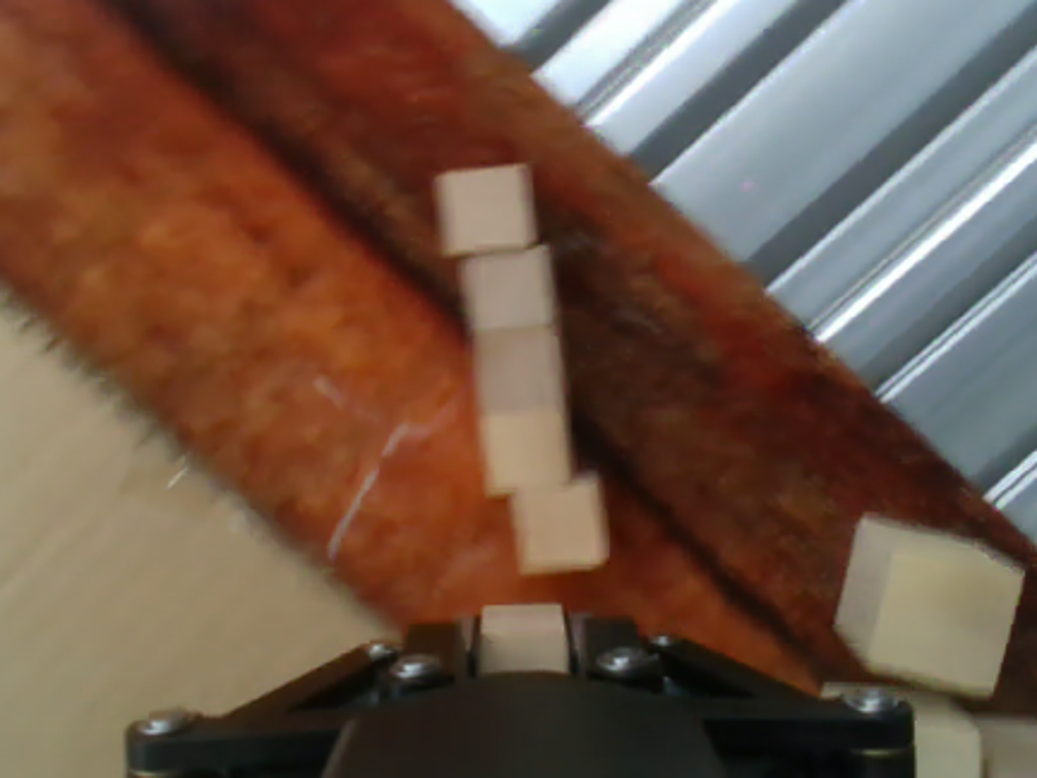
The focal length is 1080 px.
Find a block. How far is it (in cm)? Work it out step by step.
Location: (930, 587)
Edge pixels: (842, 587), (1010, 629)
Apparent size = sqrt((1010 - 842)**2 + (629 - 587)**2) = 173 px
Physical size ~ 3.9 cm
Distance = focal length * physical size / apparent size = 1080 * 3.9 / 173 = 24.3 cm
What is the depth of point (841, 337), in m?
0.277
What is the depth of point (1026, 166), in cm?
27.4
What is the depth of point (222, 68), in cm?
27.2
